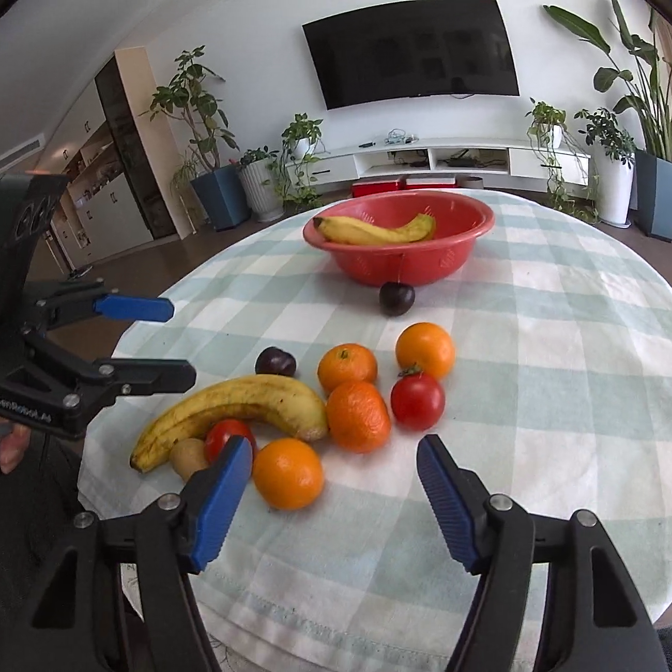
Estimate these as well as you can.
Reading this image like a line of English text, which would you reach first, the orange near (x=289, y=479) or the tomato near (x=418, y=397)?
the orange

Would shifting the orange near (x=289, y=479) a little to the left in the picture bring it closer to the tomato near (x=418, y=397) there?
no

